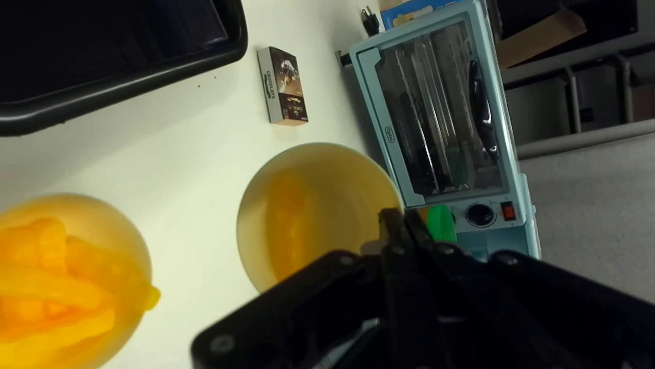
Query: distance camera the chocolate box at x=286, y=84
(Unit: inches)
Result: 15.5 in
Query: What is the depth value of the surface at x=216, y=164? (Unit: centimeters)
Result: 31.1 cm
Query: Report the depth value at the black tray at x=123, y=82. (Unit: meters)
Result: 0.228 m
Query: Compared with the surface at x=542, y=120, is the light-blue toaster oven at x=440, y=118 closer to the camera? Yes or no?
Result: yes
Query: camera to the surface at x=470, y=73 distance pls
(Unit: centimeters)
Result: 51.9 cm
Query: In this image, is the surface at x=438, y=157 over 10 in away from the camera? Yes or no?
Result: yes
